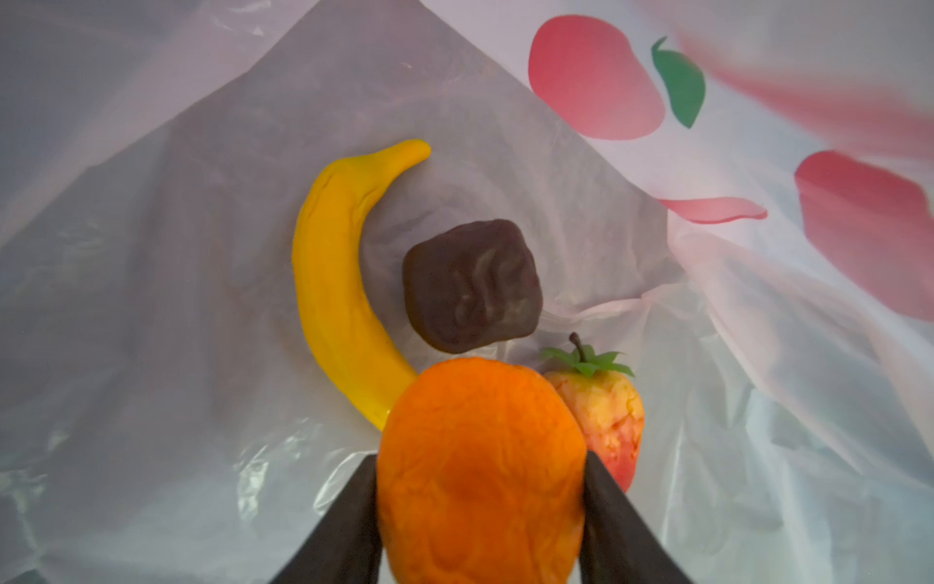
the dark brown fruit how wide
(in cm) About 5.6 centimeters.
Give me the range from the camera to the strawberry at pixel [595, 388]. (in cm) About 16.0 centimeters.
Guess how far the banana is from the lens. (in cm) About 13.1 centimeters.
